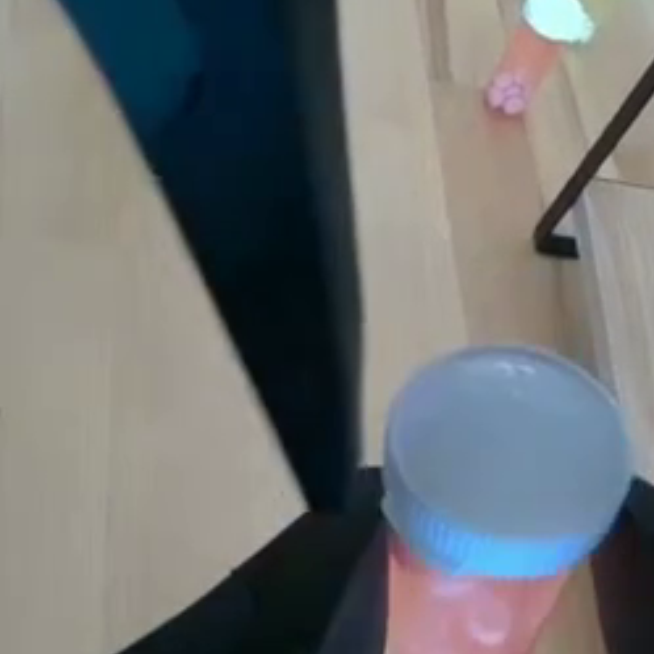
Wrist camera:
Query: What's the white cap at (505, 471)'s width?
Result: Somewhere near 0.027 m.
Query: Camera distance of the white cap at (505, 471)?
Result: Approximately 0.092 m.
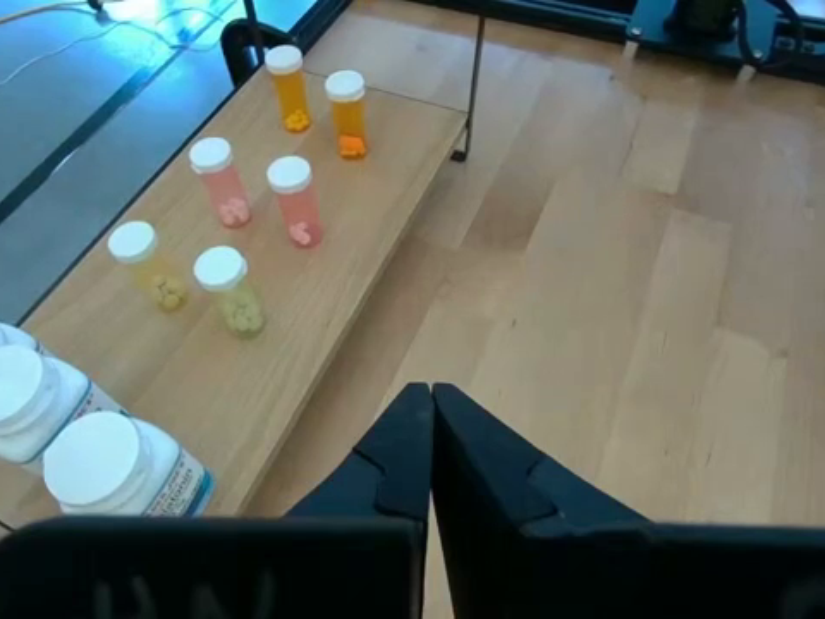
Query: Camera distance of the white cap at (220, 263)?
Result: Approximately 0.311 m.
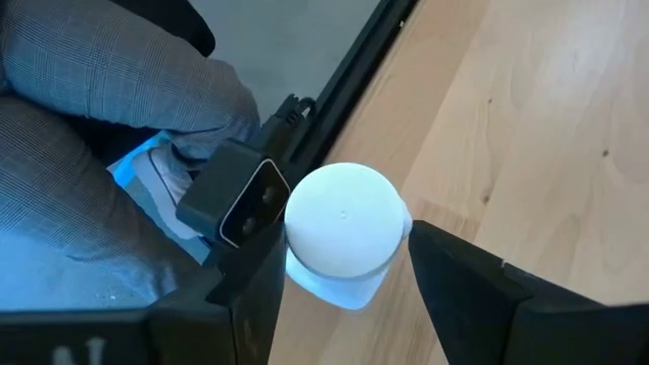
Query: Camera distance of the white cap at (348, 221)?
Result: Approximately 0.103 m.
